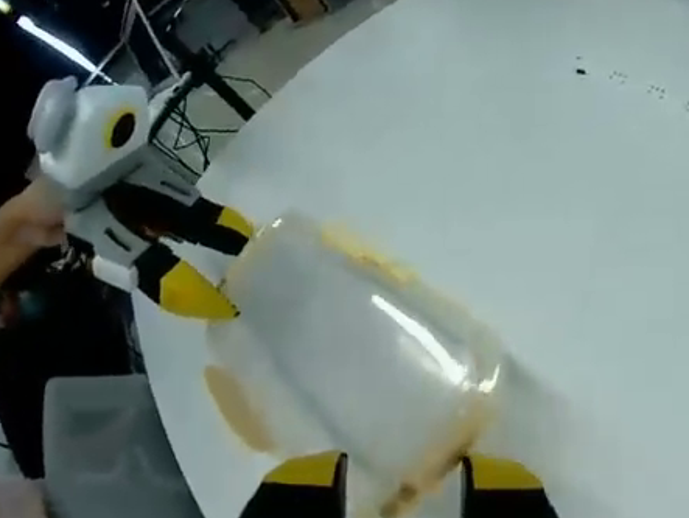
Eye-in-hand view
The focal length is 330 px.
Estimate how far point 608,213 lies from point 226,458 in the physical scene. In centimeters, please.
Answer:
36.5
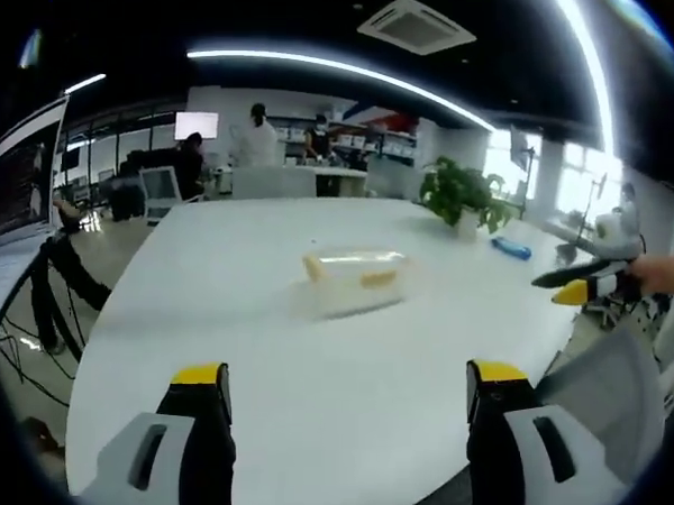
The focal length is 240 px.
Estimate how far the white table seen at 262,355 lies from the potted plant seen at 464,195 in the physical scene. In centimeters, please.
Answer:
78.2
